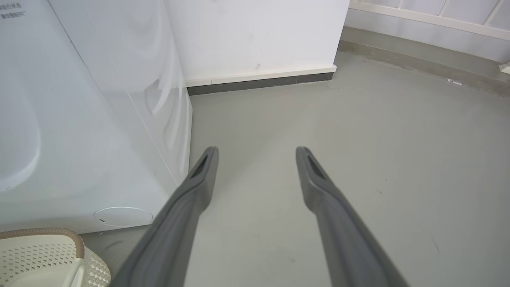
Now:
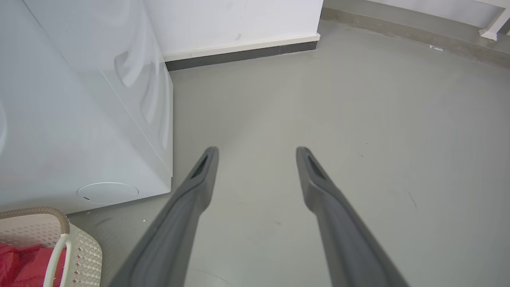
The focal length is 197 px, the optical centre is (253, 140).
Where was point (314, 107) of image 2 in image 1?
[331, 137]
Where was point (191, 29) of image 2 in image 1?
[214, 58]
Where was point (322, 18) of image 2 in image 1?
[339, 50]
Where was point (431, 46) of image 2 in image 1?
[449, 80]
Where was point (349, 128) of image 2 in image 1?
[367, 161]
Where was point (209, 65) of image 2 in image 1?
[228, 92]
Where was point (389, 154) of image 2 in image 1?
[410, 191]
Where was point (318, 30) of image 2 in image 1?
[335, 61]
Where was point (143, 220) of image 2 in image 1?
hidden
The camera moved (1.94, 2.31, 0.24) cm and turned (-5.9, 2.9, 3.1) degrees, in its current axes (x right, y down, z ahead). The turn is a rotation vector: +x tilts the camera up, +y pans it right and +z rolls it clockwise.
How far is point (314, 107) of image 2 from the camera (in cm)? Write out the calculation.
Same point in image 1: (331, 137)
Lens distortion: small
With the camera's turn undone = (331, 137) rotated by (5.9, -2.9, -3.1) degrees = (319, 113)
Shift in y = 113 - 107 = 6 px, too small to triangulate
Depth by eye ≈ 71.2 cm
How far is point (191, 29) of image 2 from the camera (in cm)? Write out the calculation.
Same point in image 1: (214, 58)
Lens distortion: small
With the camera's turn undone = (214, 58) rotated by (5.9, -2.9, -3.1) degrees = (196, 35)
Shift in y = 35 - 29 = 6 px, too small to triangulate
Depth by eye ≈ 74.3 cm
